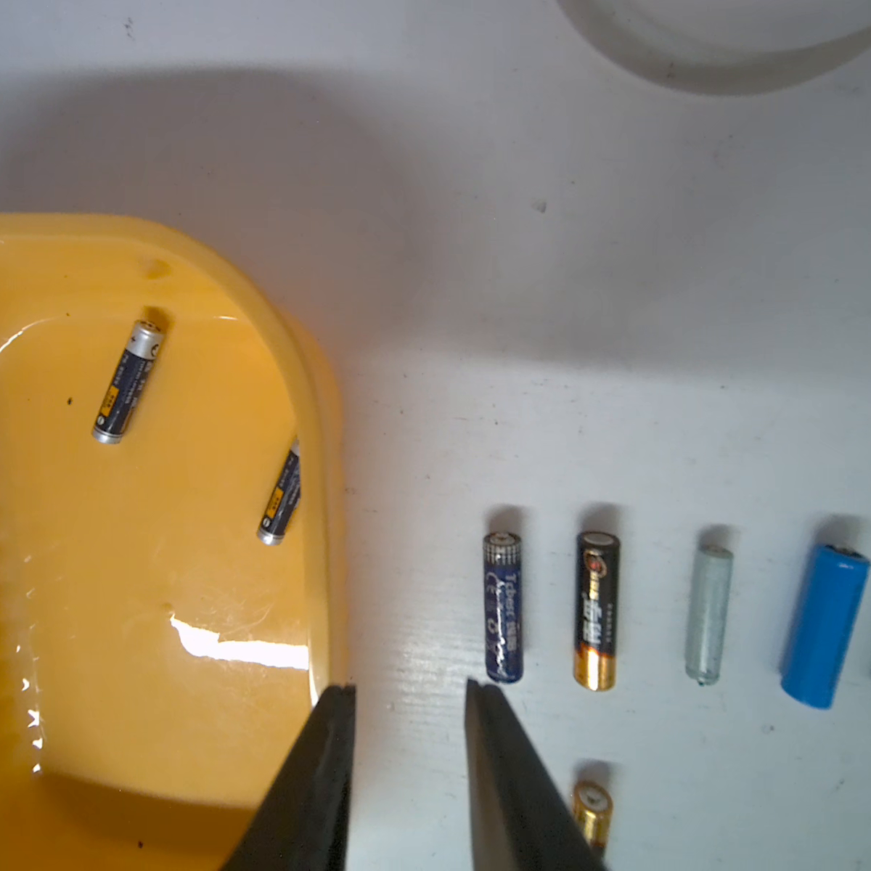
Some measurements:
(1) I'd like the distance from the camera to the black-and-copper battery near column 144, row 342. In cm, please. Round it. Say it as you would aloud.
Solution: seventeen centimetres
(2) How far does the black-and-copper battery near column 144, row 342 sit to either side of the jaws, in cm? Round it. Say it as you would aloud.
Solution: nine centimetres to the left
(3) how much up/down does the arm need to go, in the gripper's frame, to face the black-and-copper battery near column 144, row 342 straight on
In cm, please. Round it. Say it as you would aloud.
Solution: four centimetres up
